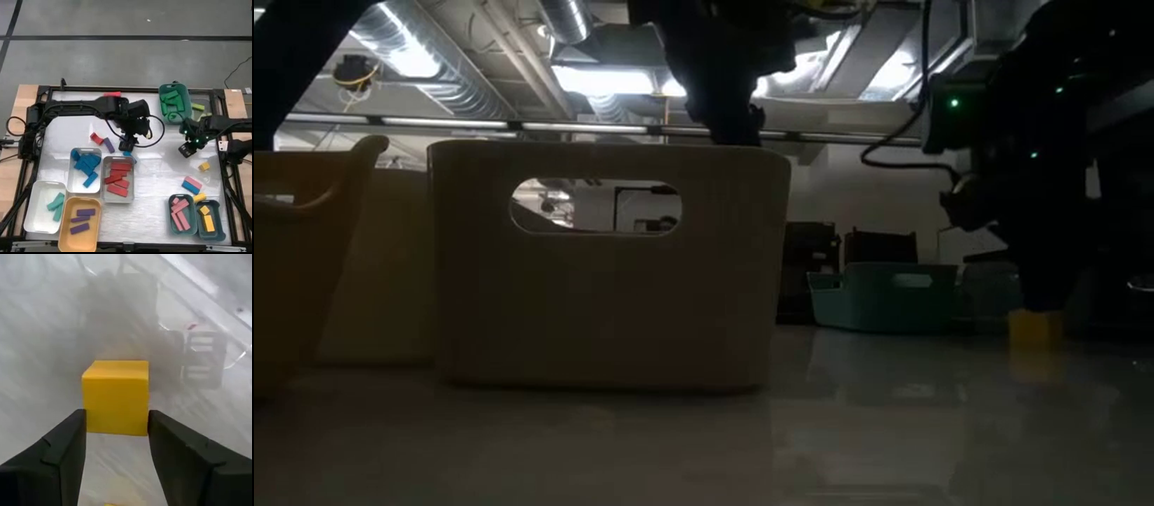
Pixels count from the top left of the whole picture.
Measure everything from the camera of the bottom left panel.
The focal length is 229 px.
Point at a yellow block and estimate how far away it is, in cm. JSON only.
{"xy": [115, 397], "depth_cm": 10.4}
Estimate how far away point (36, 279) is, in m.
0.124
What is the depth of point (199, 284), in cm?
11.5
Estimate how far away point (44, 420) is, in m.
0.152
